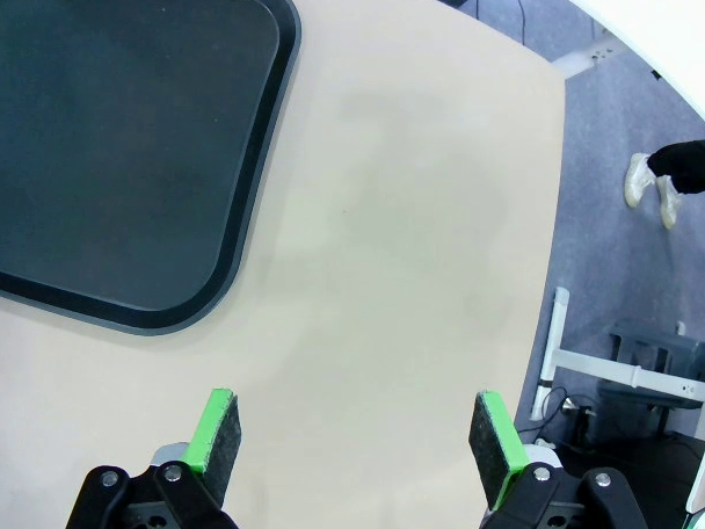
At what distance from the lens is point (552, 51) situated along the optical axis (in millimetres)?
1398

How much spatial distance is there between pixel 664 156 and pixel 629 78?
52.2 centimetres

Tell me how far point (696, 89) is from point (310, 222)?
2.095 feet

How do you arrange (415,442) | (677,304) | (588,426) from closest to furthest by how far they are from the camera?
(415,442) → (588,426) → (677,304)

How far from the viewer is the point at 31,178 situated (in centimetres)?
22.3

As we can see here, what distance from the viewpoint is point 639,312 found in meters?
1.49

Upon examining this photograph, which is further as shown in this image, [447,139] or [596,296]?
[596,296]

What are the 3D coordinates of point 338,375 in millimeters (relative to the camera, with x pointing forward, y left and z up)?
(287, 10, -78)

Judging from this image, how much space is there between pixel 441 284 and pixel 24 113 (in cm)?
33.9

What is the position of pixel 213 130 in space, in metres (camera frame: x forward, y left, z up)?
(0.261, 0.093, 0.090)

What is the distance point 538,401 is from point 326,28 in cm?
140.9

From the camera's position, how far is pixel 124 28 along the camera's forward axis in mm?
239

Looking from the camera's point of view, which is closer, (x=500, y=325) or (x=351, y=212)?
(x=351, y=212)

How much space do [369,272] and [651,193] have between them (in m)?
1.82

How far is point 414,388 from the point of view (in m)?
0.30

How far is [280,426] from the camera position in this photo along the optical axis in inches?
10.80

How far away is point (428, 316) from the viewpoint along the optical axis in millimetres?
307

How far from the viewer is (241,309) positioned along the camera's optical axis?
0.27 m

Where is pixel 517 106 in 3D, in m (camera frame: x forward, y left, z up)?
(0.335, -0.146, 0.142)

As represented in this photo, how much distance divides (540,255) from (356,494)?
251 millimetres

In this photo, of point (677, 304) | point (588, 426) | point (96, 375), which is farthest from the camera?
point (677, 304)

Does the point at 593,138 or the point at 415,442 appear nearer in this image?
the point at 415,442

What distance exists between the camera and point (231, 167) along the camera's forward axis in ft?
0.87
